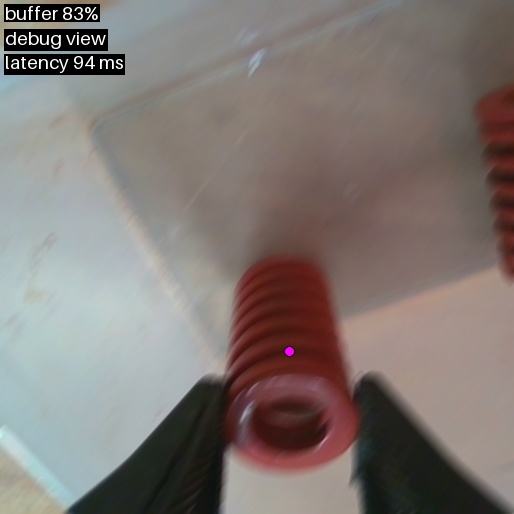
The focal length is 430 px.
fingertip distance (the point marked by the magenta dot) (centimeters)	1
